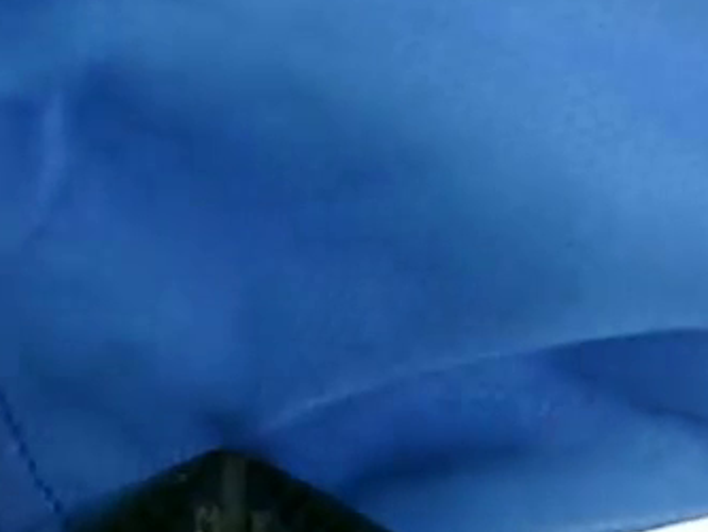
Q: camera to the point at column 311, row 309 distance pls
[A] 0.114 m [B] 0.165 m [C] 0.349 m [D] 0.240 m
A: A
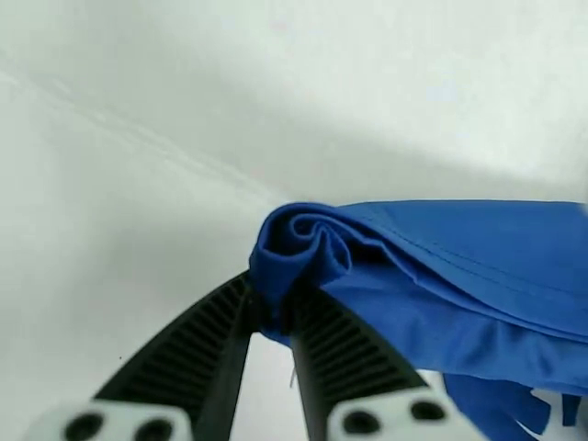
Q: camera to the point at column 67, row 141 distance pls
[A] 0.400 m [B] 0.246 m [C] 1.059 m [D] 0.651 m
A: B
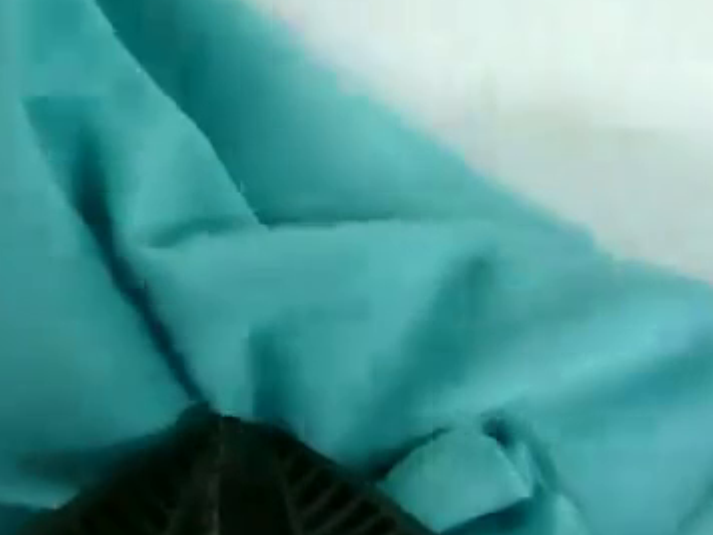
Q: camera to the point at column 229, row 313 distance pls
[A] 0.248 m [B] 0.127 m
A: B
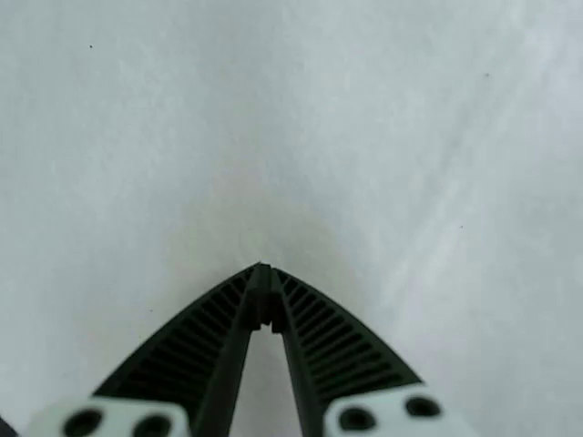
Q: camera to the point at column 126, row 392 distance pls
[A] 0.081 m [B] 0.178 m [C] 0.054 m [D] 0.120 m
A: A
